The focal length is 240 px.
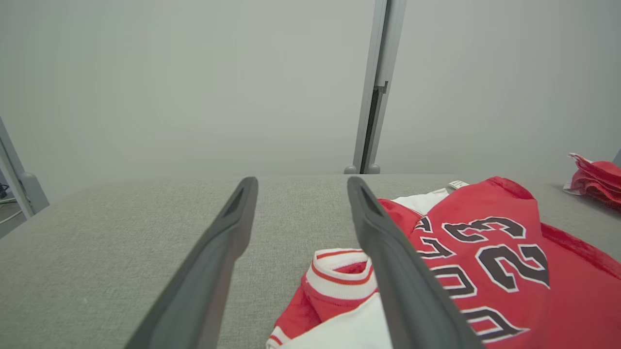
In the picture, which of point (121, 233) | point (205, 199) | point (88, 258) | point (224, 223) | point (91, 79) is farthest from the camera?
point (91, 79)

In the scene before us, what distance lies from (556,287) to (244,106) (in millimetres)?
673

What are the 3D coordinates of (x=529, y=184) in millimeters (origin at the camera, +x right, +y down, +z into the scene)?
(419, 32, 436)

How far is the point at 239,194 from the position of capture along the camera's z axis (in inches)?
3.50

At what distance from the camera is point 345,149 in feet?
2.44

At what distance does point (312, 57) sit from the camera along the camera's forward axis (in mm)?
617

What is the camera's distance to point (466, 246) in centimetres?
21.4

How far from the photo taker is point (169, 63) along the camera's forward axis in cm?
58.9

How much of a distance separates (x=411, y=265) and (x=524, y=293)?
19.4cm

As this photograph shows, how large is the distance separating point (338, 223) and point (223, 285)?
0.25 metres

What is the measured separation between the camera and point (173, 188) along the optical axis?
0.39 metres

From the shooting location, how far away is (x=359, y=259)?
8.55 inches

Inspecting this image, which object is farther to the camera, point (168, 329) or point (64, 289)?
point (64, 289)

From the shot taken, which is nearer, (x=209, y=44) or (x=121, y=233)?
(x=121, y=233)

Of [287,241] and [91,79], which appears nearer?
[287,241]

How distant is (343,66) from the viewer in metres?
0.64

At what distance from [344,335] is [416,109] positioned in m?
0.70

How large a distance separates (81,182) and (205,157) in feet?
1.30

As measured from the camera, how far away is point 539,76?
69.8 centimetres

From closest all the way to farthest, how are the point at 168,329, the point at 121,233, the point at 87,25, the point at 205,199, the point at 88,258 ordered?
the point at 168,329
the point at 88,258
the point at 121,233
the point at 205,199
the point at 87,25

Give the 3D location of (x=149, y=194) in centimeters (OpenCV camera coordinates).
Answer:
(-25.4, 4.2, 37.4)

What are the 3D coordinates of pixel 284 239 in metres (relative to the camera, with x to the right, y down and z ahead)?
(-0.029, 0.084, 0.278)

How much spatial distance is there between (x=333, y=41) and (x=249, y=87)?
0.816ft
